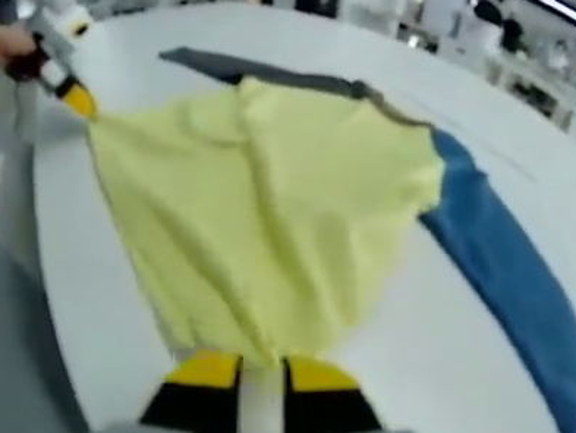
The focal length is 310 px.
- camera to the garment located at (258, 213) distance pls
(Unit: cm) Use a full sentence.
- The depth of the garment located at (258, 213) is 24.3 centimeters.
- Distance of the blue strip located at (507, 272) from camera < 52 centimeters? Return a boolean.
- true
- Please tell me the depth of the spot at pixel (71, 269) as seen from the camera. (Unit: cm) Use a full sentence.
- The depth of the spot at pixel (71, 269) is 18.3 centimeters.
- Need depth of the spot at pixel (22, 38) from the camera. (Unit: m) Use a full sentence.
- The range from the camera to the spot at pixel (22, 38) is 0.226 meters.
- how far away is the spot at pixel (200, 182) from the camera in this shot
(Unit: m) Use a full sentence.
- Along the camera's viewing axis, the spot at pixel (200, 182) is 0.264 meters out.
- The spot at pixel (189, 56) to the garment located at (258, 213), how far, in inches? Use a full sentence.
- The distance of the spot at pixel (189, 56) from the garment located at (258, 213) is about 19.1 inches.
